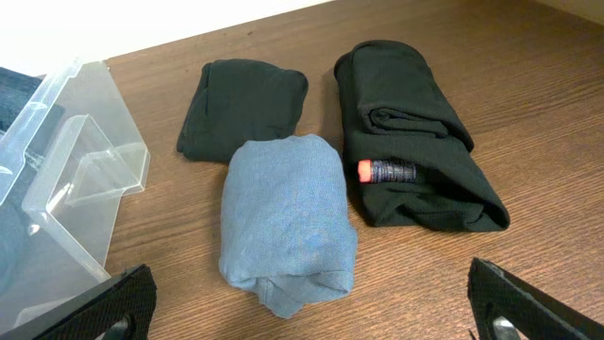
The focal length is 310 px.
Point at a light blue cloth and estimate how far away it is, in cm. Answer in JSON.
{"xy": [288, 251], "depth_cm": 18.2}
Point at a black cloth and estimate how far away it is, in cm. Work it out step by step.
Location: (403, 126)
Edges: (351, 176), (461, 122)
Span in the image = √((461 - 351)² + (176 - 122)²) = 123 px
Actual span ≈ 10.8 cm
Distance = focal length · actual span / span in the image = 310 · 10.8 / 123 = 27.2 cm
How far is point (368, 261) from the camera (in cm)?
23.3
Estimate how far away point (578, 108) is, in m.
0.32
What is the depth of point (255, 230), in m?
0.19
